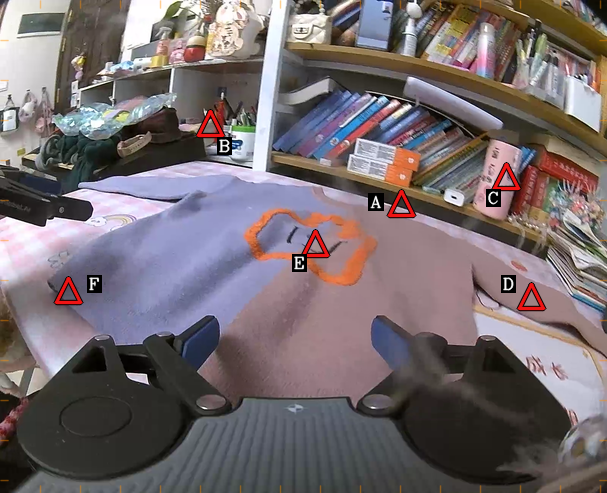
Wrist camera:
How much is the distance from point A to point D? about 14.5 inches
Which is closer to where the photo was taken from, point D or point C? point D
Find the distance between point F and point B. about 30.3 inches
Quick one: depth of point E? about 12.7 inches
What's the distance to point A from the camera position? about 23.6 inches
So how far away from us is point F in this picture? about 6.9 inches
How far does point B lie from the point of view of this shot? about 31.5 inches
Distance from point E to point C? about 17.7 inches
